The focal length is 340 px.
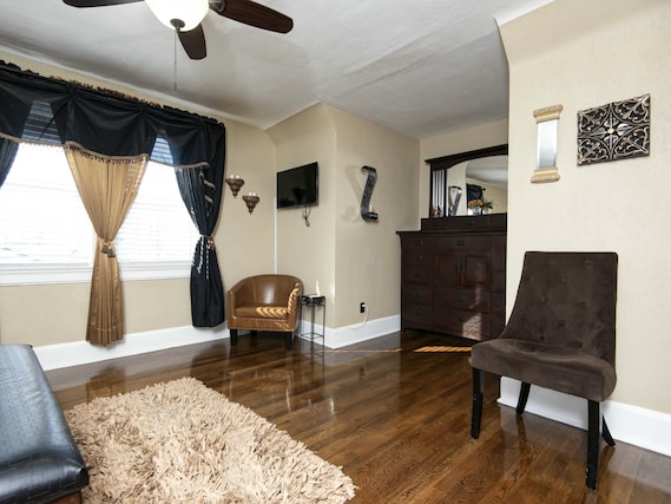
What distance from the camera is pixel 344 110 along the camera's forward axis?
3788 mm

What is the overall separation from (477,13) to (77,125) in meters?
3.28

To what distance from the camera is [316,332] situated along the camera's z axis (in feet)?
13.0

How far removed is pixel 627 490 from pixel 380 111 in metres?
3.60

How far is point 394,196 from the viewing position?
442 centimetres

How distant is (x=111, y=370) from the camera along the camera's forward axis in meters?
2.92

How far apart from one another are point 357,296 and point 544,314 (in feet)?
7.19

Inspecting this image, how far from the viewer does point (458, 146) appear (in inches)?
174

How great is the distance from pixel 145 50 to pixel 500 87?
3.15 m

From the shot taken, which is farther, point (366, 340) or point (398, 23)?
point (366, 340)

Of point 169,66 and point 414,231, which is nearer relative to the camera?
point 169,66

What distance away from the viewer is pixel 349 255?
393 cm

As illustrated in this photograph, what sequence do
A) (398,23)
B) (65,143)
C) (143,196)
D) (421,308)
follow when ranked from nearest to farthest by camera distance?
(398,23)
(65,143)
(143,196)
(421,308)

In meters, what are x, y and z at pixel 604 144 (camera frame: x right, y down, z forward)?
(1.61, -0.64, 2.06)

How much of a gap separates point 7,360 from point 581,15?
12.2ft

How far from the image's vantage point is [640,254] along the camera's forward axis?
1960mm

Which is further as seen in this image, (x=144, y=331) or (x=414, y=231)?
(x=414, y=231)

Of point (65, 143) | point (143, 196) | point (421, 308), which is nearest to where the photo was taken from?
point (65, 143)

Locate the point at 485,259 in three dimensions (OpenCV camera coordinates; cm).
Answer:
(164, 8, 375)

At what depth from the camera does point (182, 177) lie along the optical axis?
3592mm

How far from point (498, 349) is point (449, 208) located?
2911 mm

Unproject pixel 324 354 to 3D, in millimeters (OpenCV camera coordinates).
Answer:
(-111, 1056, 3485)

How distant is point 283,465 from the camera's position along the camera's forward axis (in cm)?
164
